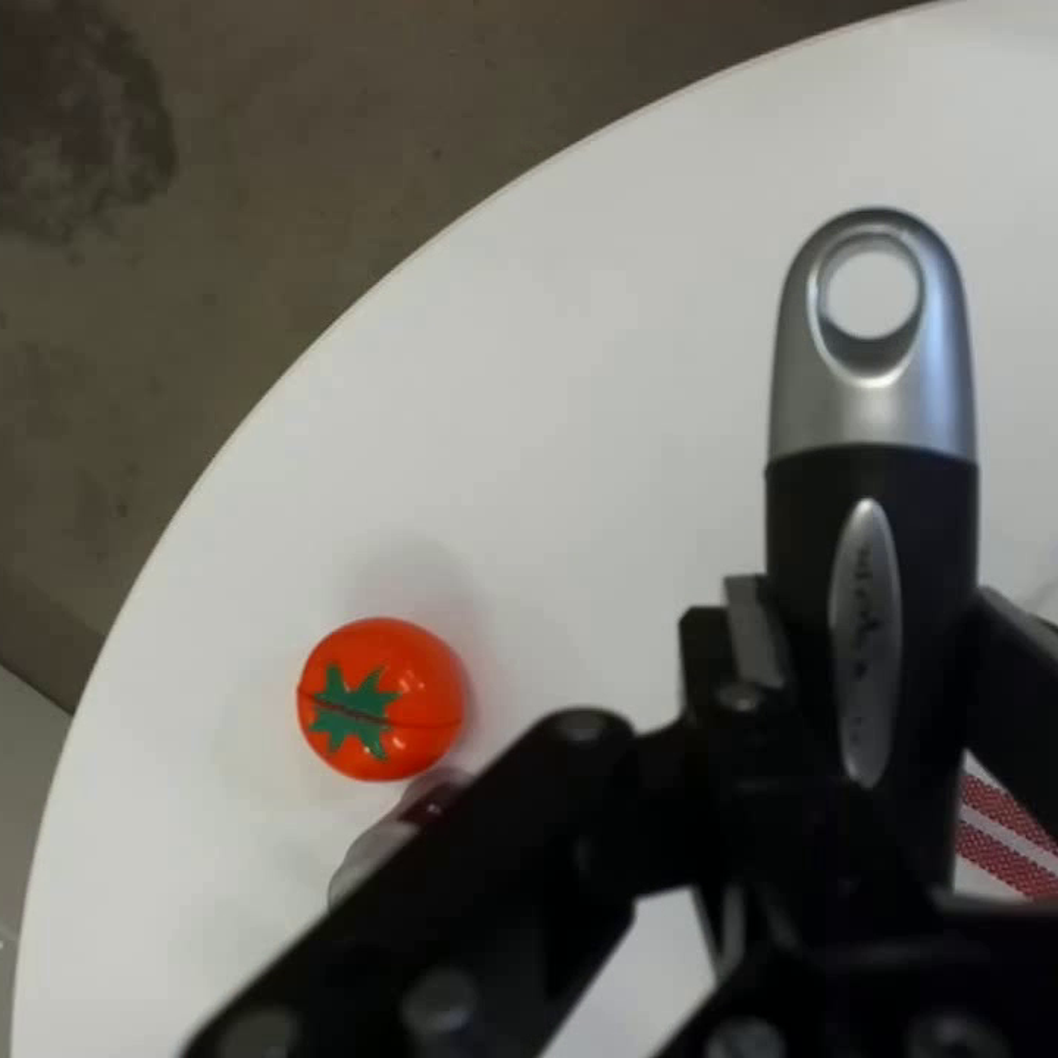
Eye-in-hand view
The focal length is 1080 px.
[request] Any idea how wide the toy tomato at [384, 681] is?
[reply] 58 mm
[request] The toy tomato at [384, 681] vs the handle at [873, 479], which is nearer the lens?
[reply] The handle
